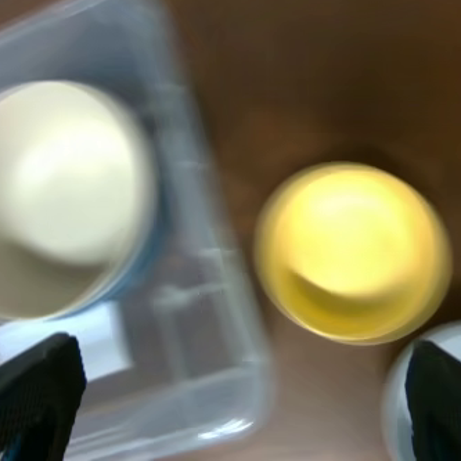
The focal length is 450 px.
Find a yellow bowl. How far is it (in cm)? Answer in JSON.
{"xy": [350, 240], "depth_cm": 34.8}
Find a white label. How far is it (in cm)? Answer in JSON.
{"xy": [93, 324], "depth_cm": 38.5}
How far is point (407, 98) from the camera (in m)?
0.362
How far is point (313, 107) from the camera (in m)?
0.379
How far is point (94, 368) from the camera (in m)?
0.376
